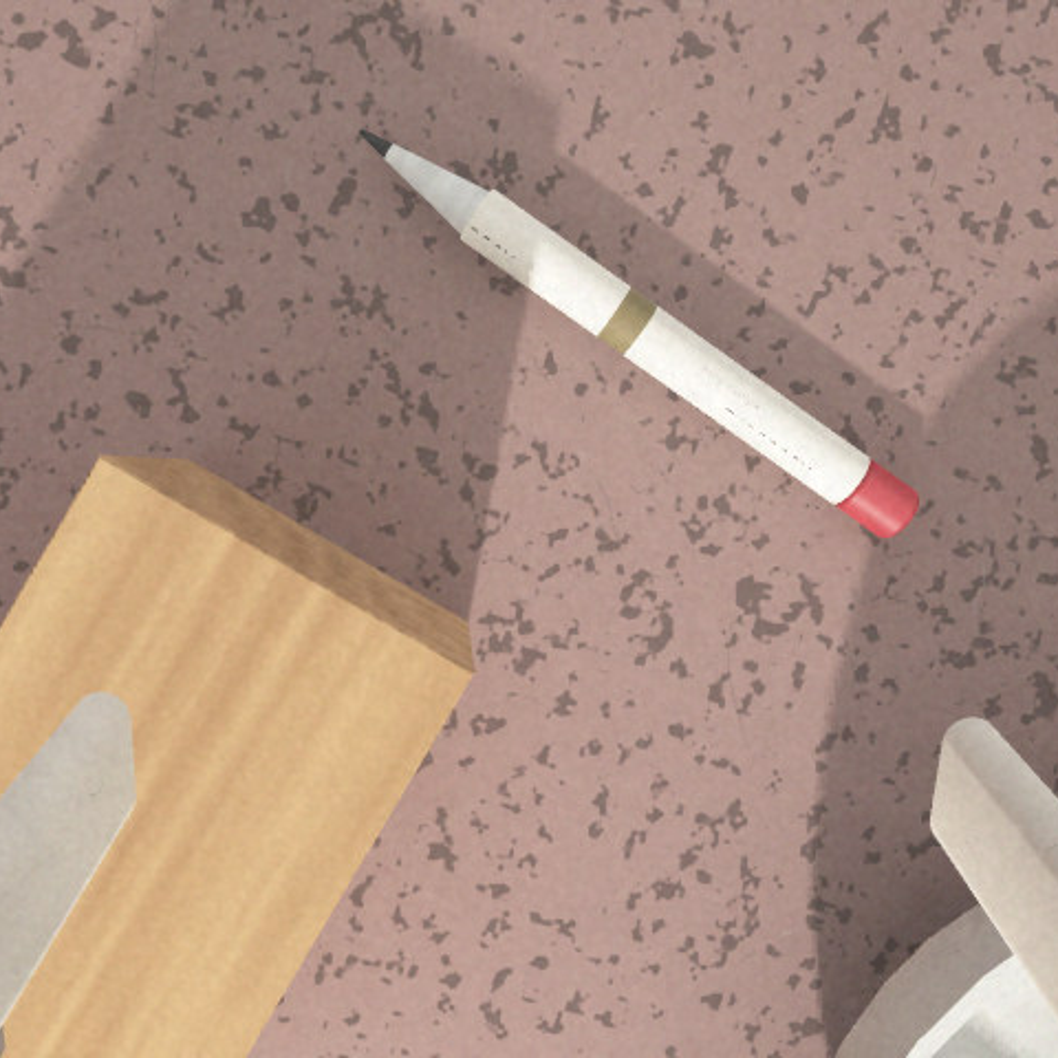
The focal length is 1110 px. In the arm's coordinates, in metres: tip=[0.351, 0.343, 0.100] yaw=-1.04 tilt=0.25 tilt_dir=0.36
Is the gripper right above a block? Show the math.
Block: at (230, 750)
Spot straight below the gripper: (504, 657)
Offset right in the picture ≈ -0.041 m
Offset up in the picture ≈ -0.005 m
Picture right, in the arm's axes = (cos(yaw), sin(yaw)) = (cos(-1.04), sin(-1.04)) = (0.506, -0.862)
Picture up, in the arm's axes = (-sin(yaw), cos(yaw)) = (0.862, 0.506)
Move = offset right × picture right + offset up × picture up = -0.041 × (0.506, -0.862) + (-0.005) × (0.862, 0.506) = (-0.025, 0.033) m
Goal = tip + move = (0.351, 0.343) + (-0.025, 0.033) = (0.326, 0.376) m
Length of the move = √((-0.025)² + 0.033²) = 0.041 m
Lined up (within 0.02 m)? 0.041 ≥ 0.02, so no
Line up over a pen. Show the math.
Pen: at (660, 344)
Spot straight below the gripper: (504, 657)
Offset right in the picture ≈ 0.026 m
Offset up in the picture ≈ 0.059 m
Picture right, in the arm's axes = (cos(yaw), sin(yaw)) = (cos(-1.04), sin(-1.04)) = (0.506, -0.862)
Picture up, in the arm's axes = (-sin(yaw), cos(yaw)) = (0.862, 0.506)
Move = offset right × picture right + offset up × picture up = 0.026 × (0.506, -0.862) + 0.059 × (0.862, 0.506) = (0.064, 0.007) m
Goal = tip + move = (0.351, 0.343) + (0.064, 0.007) = (0.415, 0.350) m
Length of the move = √(0.064² + 0.007²) = 0.064 m
Lined up already (within 0.02 m)? 0.064 ≥ 0.02, so no
